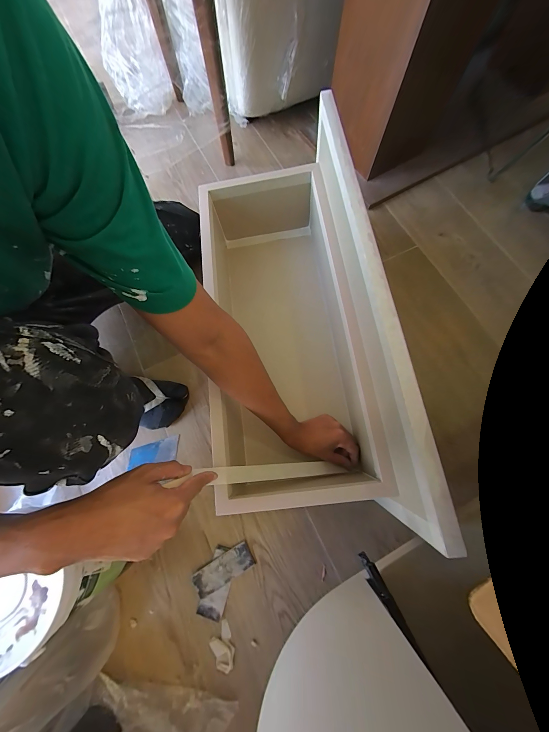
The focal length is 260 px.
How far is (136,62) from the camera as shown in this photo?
2.497ft

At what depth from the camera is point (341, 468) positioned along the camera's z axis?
504 mm

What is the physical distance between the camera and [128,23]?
0.739m

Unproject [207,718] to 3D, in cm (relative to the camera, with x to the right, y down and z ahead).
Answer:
(-11.2, 59.0, 43.3)

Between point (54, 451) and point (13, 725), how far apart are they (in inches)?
16.89

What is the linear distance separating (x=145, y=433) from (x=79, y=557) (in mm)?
351

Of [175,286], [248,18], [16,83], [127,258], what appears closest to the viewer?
[16,83]

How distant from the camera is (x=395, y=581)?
1.131 ft

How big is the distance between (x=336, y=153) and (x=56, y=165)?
17.24 inches

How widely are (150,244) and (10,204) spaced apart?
0.278 ft

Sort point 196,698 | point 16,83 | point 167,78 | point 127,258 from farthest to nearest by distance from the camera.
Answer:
point 167,78, point 196,698, point 127,258, point 16,83

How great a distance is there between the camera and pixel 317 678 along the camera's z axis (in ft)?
0.940

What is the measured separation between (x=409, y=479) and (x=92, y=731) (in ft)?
1.967

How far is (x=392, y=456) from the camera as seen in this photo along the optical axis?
386 mm

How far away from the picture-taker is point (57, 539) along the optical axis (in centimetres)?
23.0

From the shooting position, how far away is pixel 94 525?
0.793ft

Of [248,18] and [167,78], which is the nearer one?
[248,18]

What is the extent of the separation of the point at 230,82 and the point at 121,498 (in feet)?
3.440

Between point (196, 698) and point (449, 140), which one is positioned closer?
point (196, 698)

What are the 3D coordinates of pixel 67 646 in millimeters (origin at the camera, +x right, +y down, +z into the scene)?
(-317, 431, 397)

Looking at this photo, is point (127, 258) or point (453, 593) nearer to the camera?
point (127, 258)

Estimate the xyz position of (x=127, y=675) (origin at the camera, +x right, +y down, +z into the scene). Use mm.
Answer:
(-258, 544, 455)

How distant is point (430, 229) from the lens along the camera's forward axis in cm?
76.6
